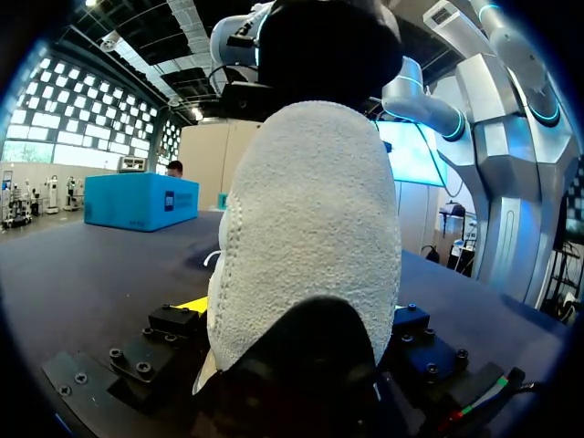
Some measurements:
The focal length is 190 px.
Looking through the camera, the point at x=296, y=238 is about 5 cm away.
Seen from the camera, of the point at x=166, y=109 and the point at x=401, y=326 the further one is the point at x=166, y=109.
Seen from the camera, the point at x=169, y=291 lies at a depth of 16 cm.
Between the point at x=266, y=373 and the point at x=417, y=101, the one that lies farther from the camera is the point at x=417, y=101.
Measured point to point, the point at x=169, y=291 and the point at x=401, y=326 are 19 cm apart.
